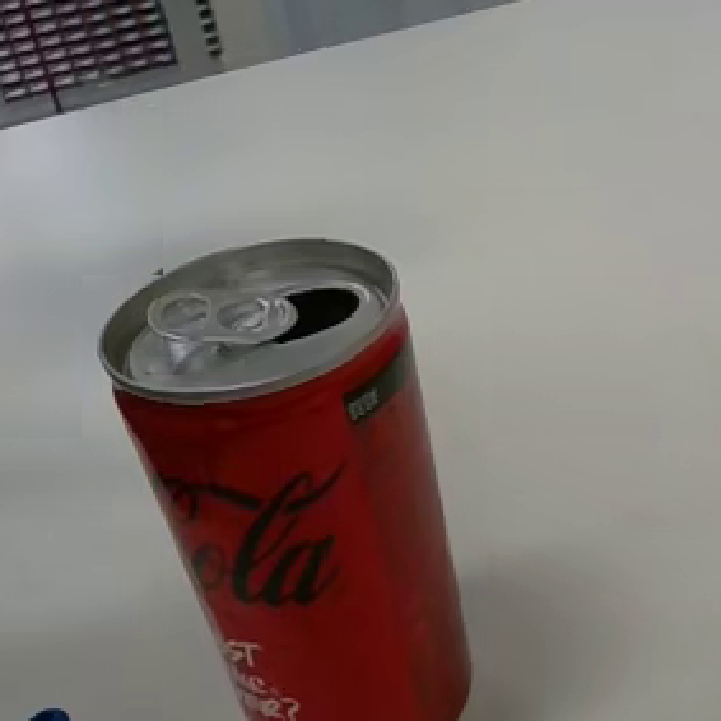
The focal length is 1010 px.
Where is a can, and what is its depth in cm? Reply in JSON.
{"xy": [284, 429], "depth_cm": 15.6}
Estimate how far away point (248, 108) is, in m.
0.610
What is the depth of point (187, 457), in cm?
16.0
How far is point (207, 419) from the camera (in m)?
0.155
